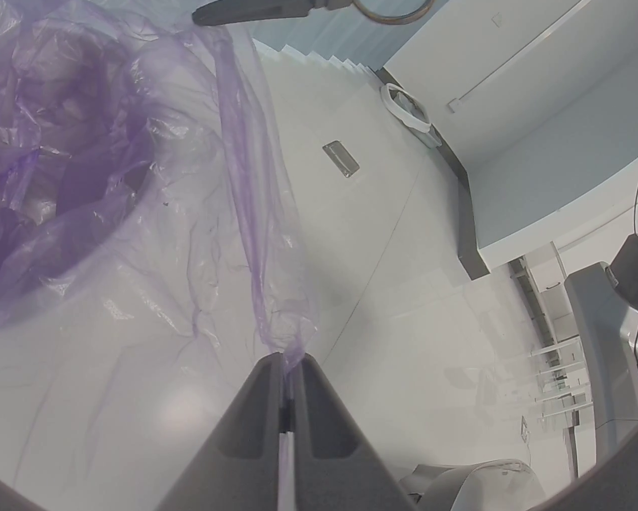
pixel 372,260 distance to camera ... 2.1 feet
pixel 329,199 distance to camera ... 2.0 feet
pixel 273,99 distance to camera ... 2.1 feet
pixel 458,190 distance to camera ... 5.3 feet
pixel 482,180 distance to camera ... 4.8 feet
